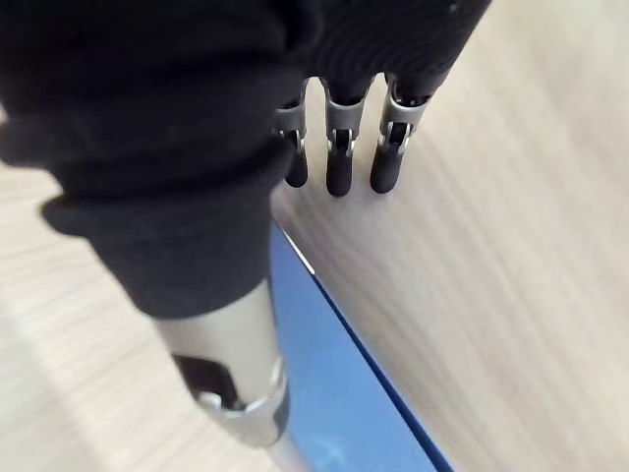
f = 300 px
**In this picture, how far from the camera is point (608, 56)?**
It's 8.8 centimetres away.

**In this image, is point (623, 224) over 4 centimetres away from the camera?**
Yes

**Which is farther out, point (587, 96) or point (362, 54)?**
It would be point (587, 96).

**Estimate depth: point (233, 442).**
It's about 27.2 centimetres away.

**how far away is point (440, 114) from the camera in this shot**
Approximately 11.7 centimetres.

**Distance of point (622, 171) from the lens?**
It's roughly 9.4 centimetres from the lens.

